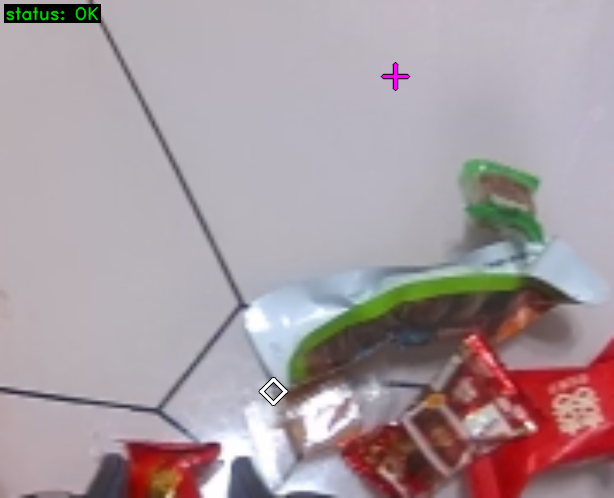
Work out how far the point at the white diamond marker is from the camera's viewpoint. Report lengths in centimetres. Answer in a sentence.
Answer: The estimated depth of the point at the white diamond marker from the camera is 18.9 cm.
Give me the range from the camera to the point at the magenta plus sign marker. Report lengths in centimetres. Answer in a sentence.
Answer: The estimated depth of the point at the magenta plus sign marker from the camera is 25.7 cm.
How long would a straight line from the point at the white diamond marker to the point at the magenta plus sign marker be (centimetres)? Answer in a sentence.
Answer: Between the point at the white diamond marker and the point at the magenta plus sign marker, the distance is 14.6 cm.
